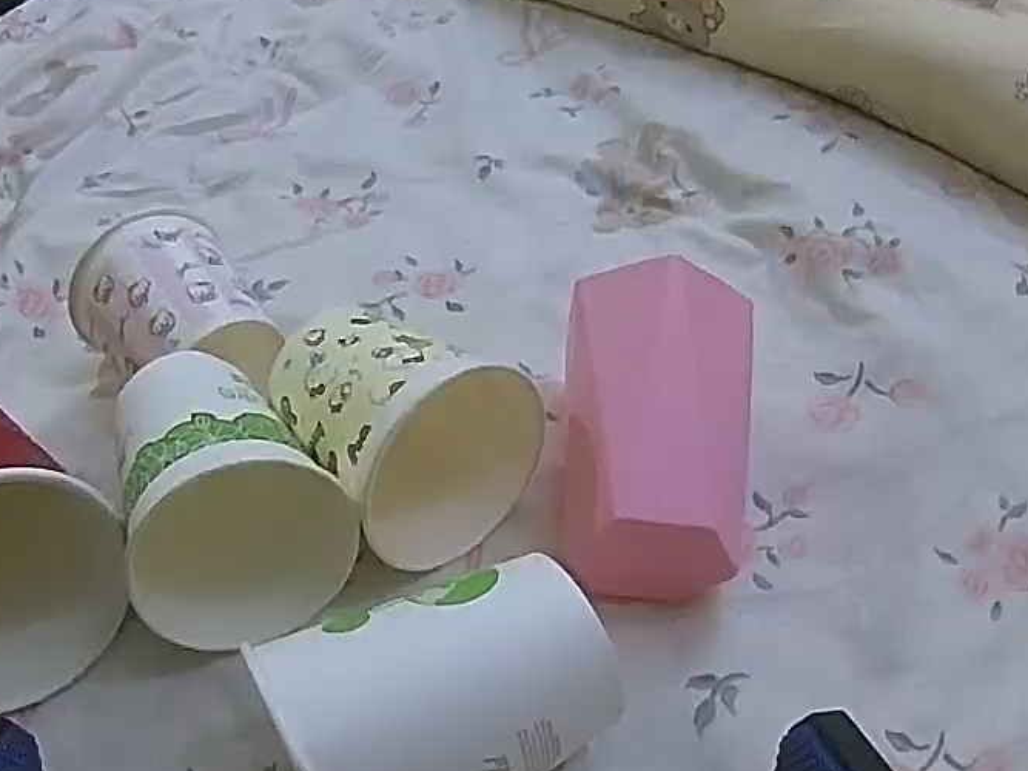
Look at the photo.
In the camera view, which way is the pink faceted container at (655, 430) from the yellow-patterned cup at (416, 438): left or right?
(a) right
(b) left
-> (a) right
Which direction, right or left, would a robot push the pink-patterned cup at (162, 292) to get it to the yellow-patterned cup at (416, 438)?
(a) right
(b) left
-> (a) right
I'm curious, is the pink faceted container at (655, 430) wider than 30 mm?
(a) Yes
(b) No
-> (a) Yes
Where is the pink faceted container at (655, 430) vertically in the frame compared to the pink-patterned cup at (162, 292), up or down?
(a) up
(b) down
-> (b) down
